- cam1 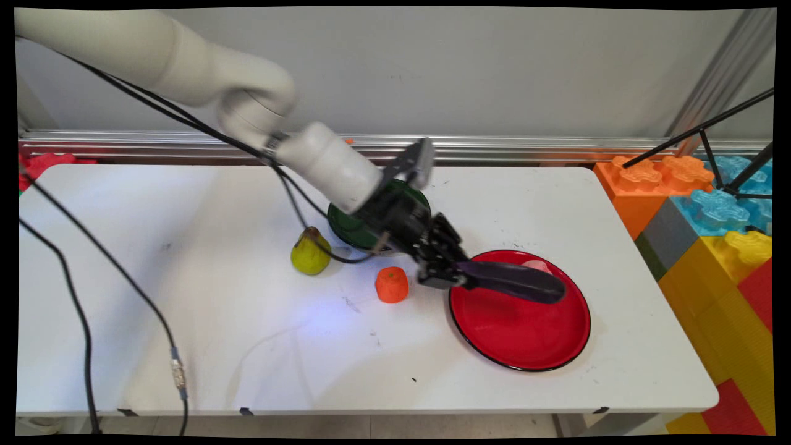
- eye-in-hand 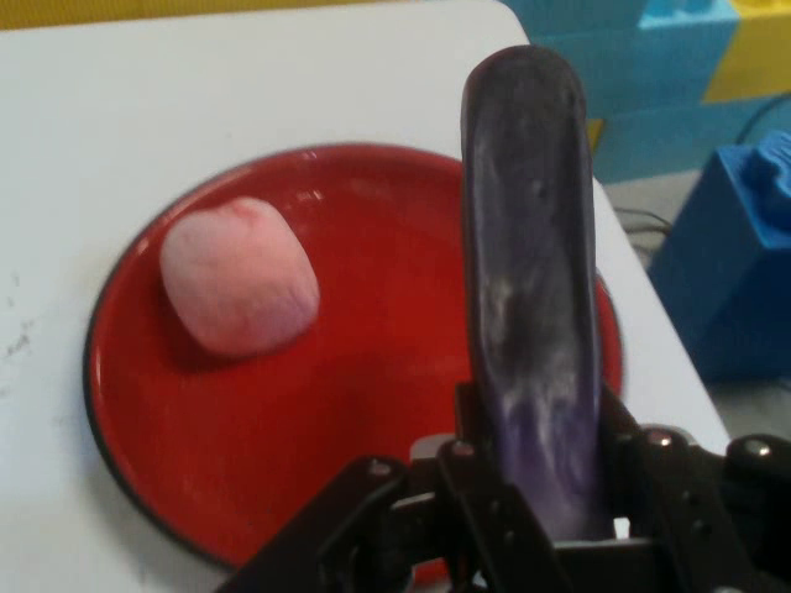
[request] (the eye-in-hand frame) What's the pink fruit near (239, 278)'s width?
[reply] About 0.065 m
